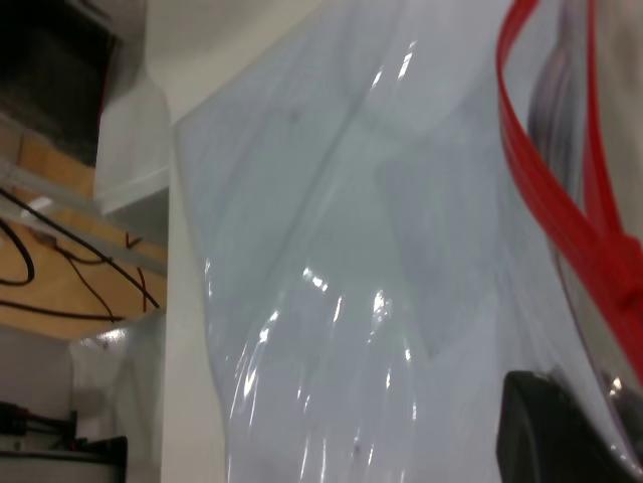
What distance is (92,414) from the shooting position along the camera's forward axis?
77.3 centimetres

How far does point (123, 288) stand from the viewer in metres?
1.56

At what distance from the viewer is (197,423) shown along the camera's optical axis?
0.29 m

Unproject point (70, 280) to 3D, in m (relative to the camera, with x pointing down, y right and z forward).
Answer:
(0.093, -0.679, 1.706)

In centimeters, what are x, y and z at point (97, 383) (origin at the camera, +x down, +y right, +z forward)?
(17.5, -27.8, 78.6)

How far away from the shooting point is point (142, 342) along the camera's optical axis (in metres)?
0.76

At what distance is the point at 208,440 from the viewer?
0.28m

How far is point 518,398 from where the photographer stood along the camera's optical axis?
11.0cm

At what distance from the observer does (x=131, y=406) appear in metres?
0.74

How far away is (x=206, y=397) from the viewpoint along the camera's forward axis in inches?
11.56

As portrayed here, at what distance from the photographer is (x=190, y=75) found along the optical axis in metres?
0.38
